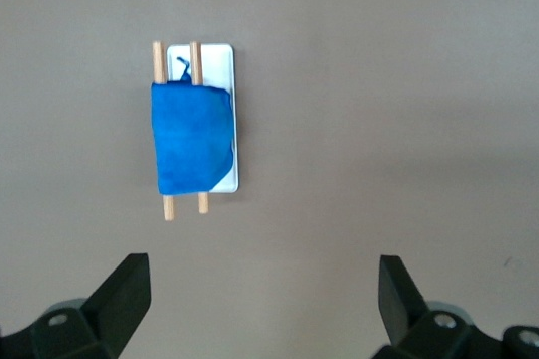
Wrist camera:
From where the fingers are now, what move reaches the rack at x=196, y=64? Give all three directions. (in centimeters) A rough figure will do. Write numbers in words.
left eleven centimetres, then up twelve centimetres, then forward thirty-seven centimetres

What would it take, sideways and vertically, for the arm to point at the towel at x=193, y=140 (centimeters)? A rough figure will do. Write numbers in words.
left twelve centimetres, then up two centimetres

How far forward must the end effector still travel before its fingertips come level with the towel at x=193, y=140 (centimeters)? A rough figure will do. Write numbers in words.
thirty-six centimetres

